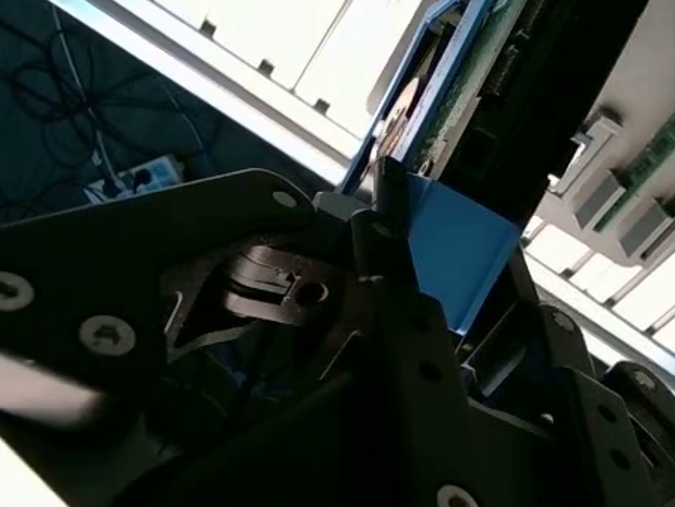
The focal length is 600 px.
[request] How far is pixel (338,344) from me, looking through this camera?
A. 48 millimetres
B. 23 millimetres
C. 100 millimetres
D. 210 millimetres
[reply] C
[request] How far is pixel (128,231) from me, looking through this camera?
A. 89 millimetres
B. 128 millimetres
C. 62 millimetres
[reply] A
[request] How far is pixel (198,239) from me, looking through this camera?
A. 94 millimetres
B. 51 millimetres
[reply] A
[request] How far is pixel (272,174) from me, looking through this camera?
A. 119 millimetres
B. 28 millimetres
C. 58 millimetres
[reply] A
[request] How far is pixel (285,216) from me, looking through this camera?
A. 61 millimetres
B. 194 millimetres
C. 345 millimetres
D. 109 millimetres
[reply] D
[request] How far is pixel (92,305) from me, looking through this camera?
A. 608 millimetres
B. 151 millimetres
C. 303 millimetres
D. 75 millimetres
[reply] D
